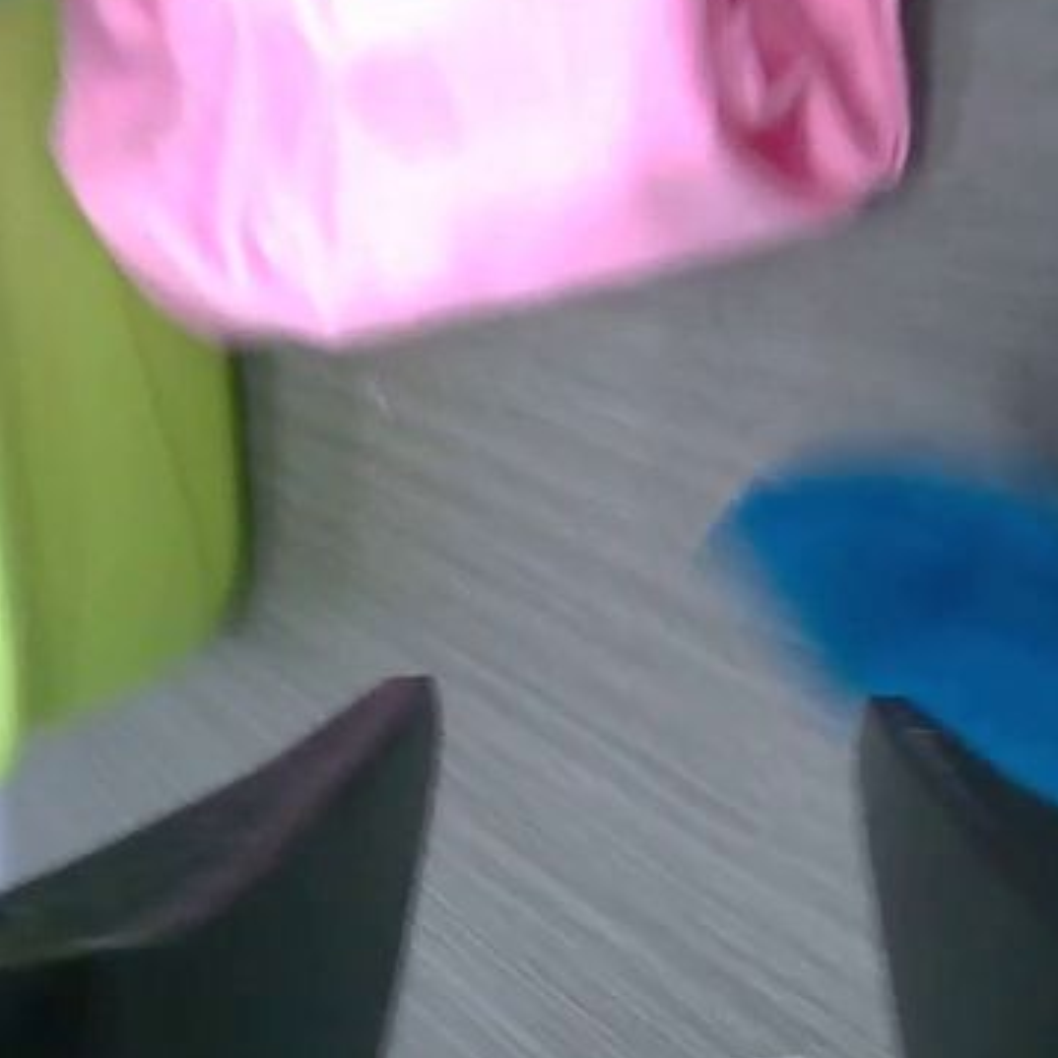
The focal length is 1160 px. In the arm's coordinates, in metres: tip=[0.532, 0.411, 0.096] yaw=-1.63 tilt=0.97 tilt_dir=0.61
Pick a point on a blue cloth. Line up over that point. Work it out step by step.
Blue cloth: at (958, 592)
Where the gripper would land: (828, 652)
Gap right in the image ≈ 0.019 m
Gap up in the image ≈ 0.011 m
Image right, in the arm's axes = (cos(yaw), sin(yaw)) = (cos(-1.63), sin(-1.63)) = (-0.059, -0.998)
Image up, in the arm's axes = (-sin(yaw), cos(yaw)) = (0.998, -0.059)
Move = gap right × image right + gap up × image up = 0.019 × (-0.059, -0.998) + 0.011 × (0.998, -0.059) = (0.010, -0.020) m
Target = tip + move = (0.532, 0.411) + (0.010, -0.020) = (0.542, 0.391) m
Distance to move = √(0.010² + (-0.020)²) = 0.022 m
Lined up before the move (within 0.02 m)? 0.022 ≥ 0.02, so no
